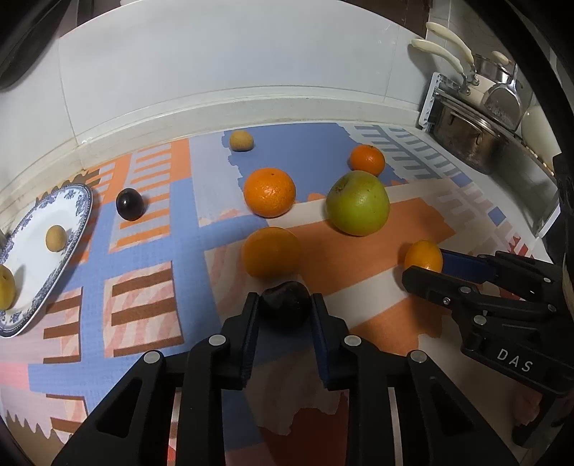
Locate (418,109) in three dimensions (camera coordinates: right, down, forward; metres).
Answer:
(0.343, -0.344, 0.412)

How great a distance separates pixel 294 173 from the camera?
223 millimetres

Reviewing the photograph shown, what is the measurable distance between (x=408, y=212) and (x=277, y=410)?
0.677ft

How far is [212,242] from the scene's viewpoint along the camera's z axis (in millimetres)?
158

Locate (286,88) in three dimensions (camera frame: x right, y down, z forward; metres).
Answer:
(0.004, -0.257, 0.299)

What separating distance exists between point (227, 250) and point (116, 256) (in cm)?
9.7

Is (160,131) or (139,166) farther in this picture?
(160,131)

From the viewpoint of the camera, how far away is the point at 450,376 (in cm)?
9.6

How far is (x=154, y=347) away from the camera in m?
0.104

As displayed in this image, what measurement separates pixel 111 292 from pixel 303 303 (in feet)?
0.448

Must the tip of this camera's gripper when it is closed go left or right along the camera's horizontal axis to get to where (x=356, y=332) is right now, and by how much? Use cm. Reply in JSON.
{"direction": "right", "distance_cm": 4.4}

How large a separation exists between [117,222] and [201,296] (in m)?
0.125

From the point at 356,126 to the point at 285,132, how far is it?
14.2cm

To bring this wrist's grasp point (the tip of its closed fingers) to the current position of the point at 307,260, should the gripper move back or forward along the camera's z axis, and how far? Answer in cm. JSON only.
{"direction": "forward", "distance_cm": 2.3}

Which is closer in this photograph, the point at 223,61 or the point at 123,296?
the point at 123,296

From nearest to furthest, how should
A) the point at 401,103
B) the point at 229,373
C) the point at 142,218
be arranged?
the point at 229,373 < the point at 142,218 < the point at 401,103

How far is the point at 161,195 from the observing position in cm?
19.1

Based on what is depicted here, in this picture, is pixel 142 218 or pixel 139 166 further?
pixel 139 166

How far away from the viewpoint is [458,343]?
0.112 metres

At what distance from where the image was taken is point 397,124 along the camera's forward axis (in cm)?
41.1

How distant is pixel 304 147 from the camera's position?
0.867 ft

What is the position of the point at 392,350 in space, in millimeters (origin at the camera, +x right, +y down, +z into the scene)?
(67, 66, 113)

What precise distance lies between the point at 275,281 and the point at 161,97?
0.310 m

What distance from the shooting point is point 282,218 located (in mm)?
178

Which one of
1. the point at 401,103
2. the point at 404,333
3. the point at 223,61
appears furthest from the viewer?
the point at 401,103

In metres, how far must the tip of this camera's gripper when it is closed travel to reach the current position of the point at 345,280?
0.045

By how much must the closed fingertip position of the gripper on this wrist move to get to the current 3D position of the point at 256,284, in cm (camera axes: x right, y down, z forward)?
(-1.8, -0.8, 0.8)
